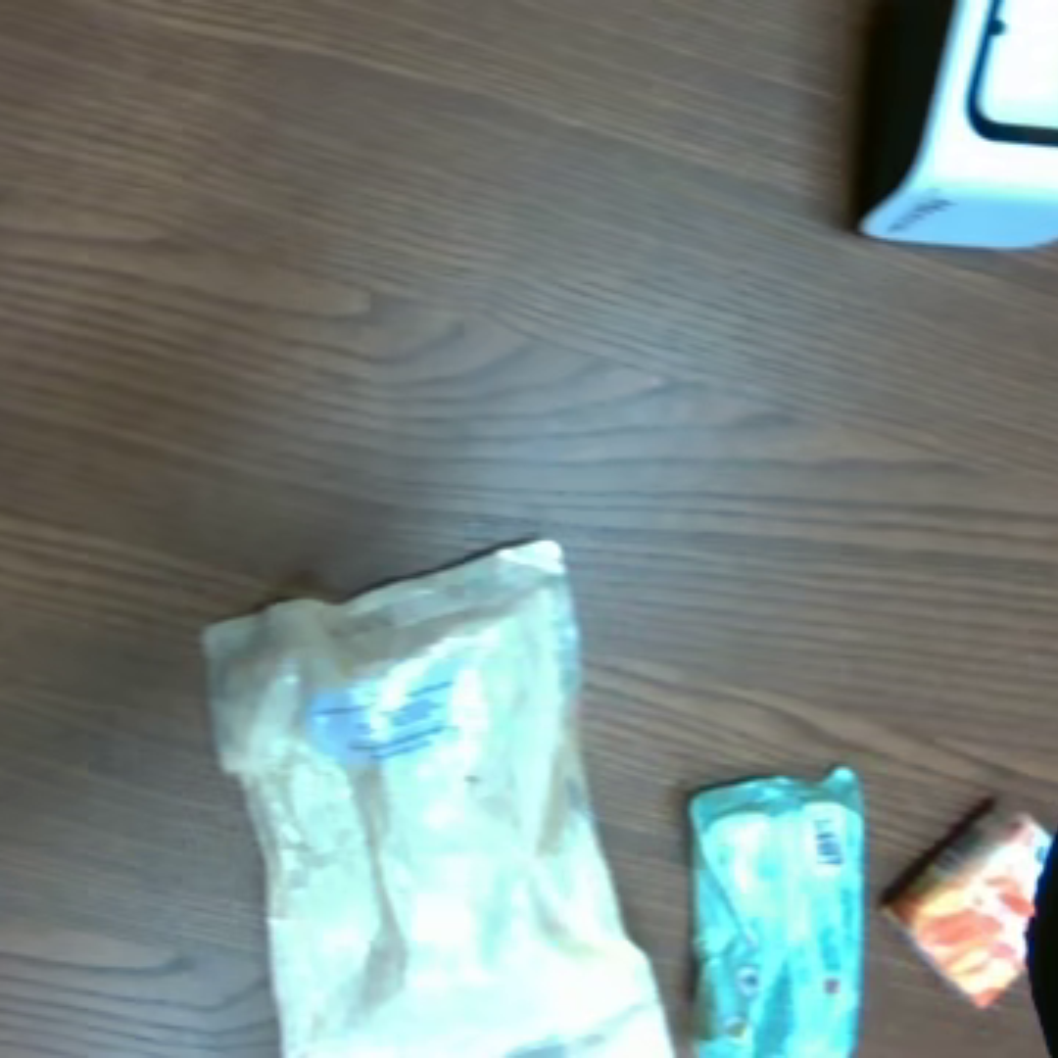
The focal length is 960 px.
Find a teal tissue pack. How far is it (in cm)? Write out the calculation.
Position in the image: (774, 824)
Opposite edges: (695, 912), (862, 912)
Apparent size = 862 − 695 = 167 px
True size ≈ 6.9 cm
Depth = focal length × true size ÷ apparent size = 960 × 6.9 ÷ 167 = 39.7 cm
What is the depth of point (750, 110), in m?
0.401
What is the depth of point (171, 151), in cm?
37.6
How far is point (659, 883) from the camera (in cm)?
41.8
